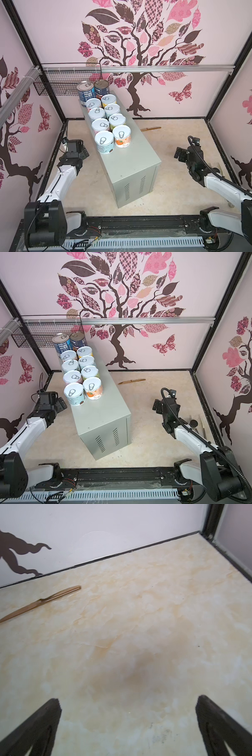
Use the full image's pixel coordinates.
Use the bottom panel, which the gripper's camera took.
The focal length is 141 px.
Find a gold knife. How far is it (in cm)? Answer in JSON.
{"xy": [36, 605], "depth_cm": 35.1}
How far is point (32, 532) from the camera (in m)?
0.381
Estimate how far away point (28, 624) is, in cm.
32.4
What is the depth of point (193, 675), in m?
0.215
